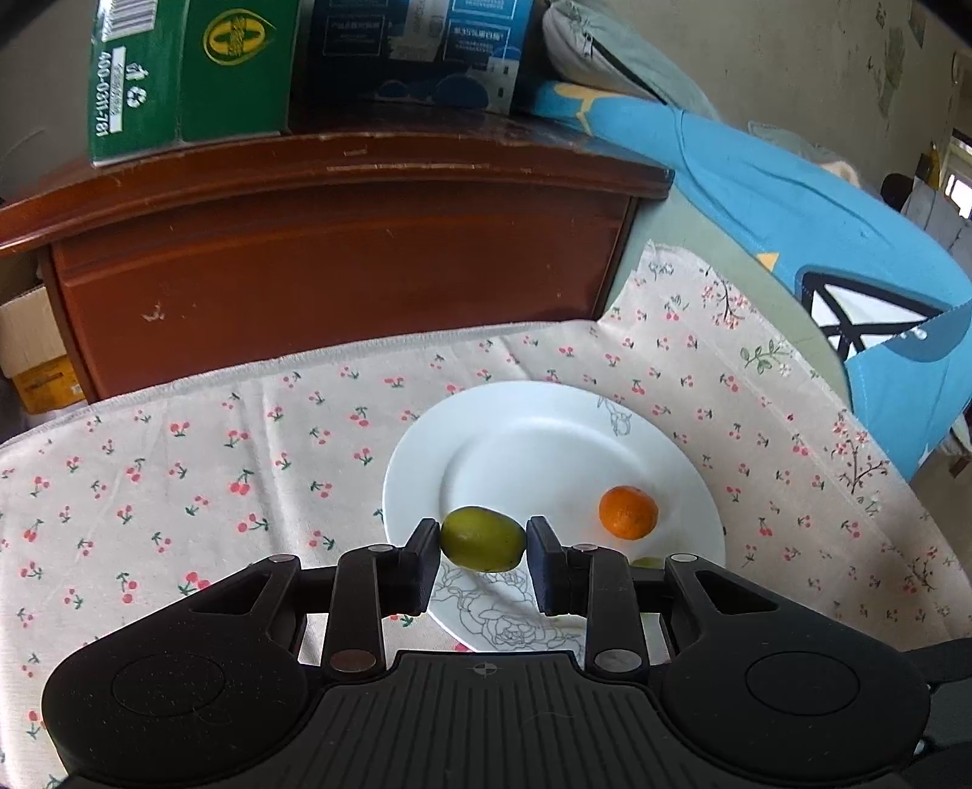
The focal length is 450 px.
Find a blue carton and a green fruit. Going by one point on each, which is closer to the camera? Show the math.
Blue carton: pixel (443, 53), depth: about 36.2 cm
Green fruit: pixel (484, 541), depth: about 13.8 cm
Depths: 13.8 < 36.2
Closer to the camera: green fruit
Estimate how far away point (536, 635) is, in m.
0.194
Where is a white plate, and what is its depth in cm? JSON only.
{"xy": [521, 450], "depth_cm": 28.6}
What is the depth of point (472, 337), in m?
0.364
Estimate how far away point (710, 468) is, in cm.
31.7
